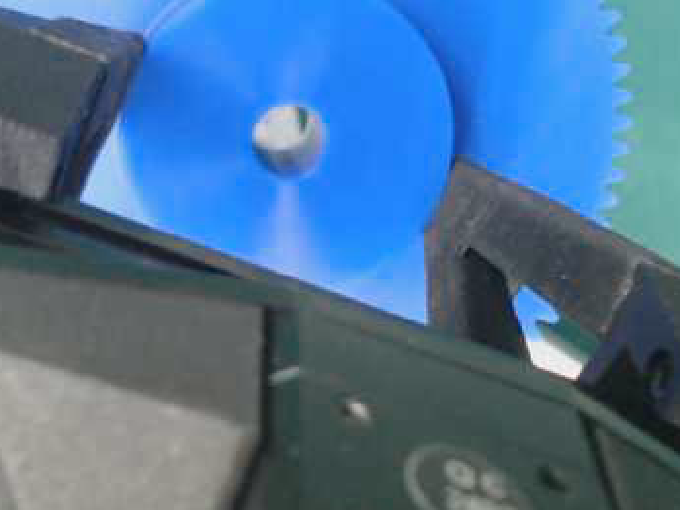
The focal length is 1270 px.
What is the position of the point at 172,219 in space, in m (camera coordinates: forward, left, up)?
(0.180, 0.024, 0.005)

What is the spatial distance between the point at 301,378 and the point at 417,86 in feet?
0.289

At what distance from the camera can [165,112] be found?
17.6cm

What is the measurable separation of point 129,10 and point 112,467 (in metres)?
0.100

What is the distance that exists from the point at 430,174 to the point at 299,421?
0.094 meters

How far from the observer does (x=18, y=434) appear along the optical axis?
90 millimetres

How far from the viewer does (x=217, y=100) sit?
0.176 m

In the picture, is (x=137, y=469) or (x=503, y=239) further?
(x=503, y=239)

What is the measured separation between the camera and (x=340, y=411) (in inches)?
3.75

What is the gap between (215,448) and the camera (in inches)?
3.51

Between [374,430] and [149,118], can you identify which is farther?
[149,118]

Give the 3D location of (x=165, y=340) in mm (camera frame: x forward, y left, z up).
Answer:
(97, 13, -7)

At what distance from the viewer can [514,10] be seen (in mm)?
181

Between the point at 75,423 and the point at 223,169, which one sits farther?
the point at 223,169

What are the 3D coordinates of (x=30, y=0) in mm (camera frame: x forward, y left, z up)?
(174, 43, 35)

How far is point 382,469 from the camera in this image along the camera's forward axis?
0.091 m

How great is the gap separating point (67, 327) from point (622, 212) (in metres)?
0.253

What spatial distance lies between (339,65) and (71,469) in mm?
98

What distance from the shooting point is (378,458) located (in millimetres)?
92

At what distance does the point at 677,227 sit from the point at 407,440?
0.824 ft

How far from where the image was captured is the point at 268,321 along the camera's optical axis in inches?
4.17
